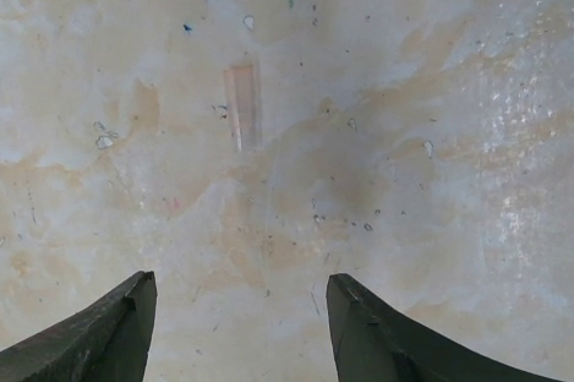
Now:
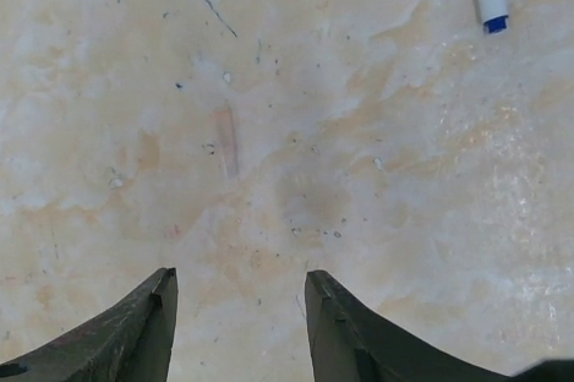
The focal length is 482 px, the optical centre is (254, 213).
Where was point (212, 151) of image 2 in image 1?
[224, 114]
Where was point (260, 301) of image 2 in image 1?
[268, 292]
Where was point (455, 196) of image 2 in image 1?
[518, 196]
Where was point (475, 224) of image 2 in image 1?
[536, 231]
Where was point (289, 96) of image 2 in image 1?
[326, 53]
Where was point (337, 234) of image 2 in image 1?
[367, 226]
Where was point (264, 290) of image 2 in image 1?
[275, 281]
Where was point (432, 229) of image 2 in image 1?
[483, 232]
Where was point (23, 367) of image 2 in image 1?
on the gripper
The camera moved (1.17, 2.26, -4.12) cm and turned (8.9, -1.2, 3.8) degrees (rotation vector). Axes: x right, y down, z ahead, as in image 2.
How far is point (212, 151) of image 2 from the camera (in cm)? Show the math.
Same point in image 1: (224, 114)
Lens distortion: small
With the camera's turn undone = (224, 114) rotated by (-8.9, 1.2, -3.8) degrees = (231, 192)
Shift in y = 192 - 151 = 41 px
Pixels from centre = 192 - 213 = -21 px
Depth = (focal length * move down - pixels from centre * move ahead) / shift = (482 * 2.26 - (-21) * (-4.12)) / 41 = (1089.32 - 86.52) / 41 = 1002.8 / 41 = 24.5 cm
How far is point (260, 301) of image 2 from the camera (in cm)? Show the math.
Same point in image 1: (268, 292)
Lens distortion: small
With the camera's turn undone = (268, 292) rotated by (-8.9, 1.2, -3.8) degrees = (287, 370)
Shift in y = 370 - 301 = 69 px
Pixels from centre = 370 - 213 = 157 px
Depth = (focal length * move down - pixels from centre * move ahead) / shift = (482 * 2.26 - 157 * (-4.12)) / 69 = (1089.32 - (-646.84)) / 69 = 1736.16 / 69 = 25.2 cm
